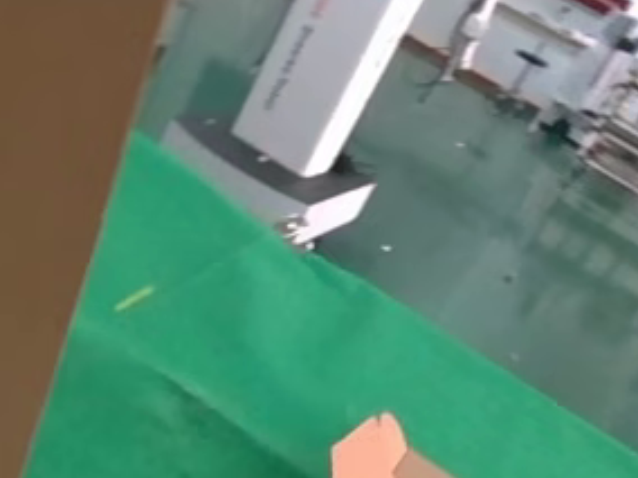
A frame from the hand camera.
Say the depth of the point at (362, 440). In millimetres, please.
481 mm or so.
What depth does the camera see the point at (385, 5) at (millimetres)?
Close to 2246 mm.
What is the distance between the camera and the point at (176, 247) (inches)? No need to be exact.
Roughly 27 in from the viewpoint.
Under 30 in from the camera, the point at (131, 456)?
Yes.
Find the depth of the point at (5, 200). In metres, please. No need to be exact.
That's 0.23 m.
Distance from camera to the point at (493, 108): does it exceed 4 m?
Yes.
